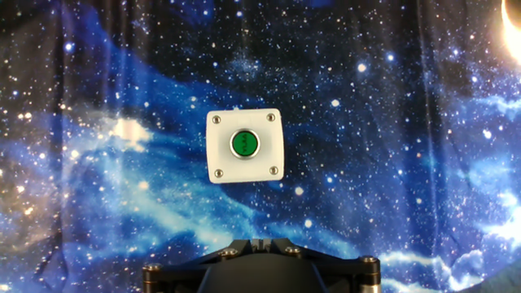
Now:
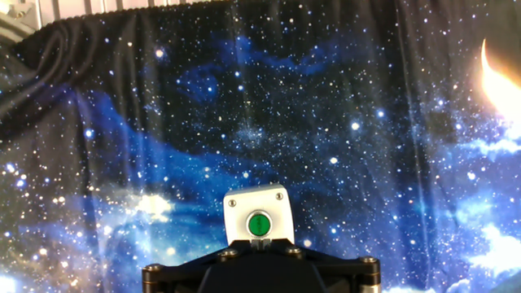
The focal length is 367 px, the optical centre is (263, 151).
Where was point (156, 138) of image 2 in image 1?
[141, 58]
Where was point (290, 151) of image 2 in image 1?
[287, 88]
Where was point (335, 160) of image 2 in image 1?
[337, 103]
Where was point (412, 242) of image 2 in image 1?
[418, 201]
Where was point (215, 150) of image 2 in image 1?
[204, 78]
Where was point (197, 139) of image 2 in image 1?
[186, 65]
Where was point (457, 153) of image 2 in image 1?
[473, 108]
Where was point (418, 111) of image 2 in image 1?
[431, 57]
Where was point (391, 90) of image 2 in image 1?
[403, 33]
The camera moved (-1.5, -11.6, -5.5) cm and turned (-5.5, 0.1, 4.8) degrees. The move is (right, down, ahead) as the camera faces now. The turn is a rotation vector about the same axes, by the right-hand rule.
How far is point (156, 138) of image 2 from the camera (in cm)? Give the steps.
In image 1: (141, 58)
Lens distortion: small
Corrected for the turn = (141, 58) rotated by (5.5, -0.1, -4.8) degrees = (128, 30)
Parallax in y = 30 − 138 = -108 px
Pixels from centre = 30 − 151 = -121 px
Depth = (focal length × move down − pixels from centre × move ahead) ÷ parallax = (367 × (-11.6) − (-121) × (-5.5)) ÷ (-108) = (-4257.2 − 665.5) ÷ (-108) = -4922.7 ÷ (-108) = 45.6 cm
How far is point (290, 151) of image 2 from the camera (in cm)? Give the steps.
In image 1: (287, 88)
Lens distortion: small
Corrected for the turn = (287, 88) rotated by (5.5, -0.1, -4.8) degrees = (280, 49)
Parallax in y = 49 − 151 = -102 px
Pixels from centre = 49 − 151 = -102 px
Depth = (focal length × move down − pixels from centre × move ahead) ÷ parallax = (367 × (-11.6) − (-102) × (-5.5)) ÷ (-102) = (-4257.2 − 561) ÷ (-102) = -4818.2 ÷ (-102) = 47.2 cm
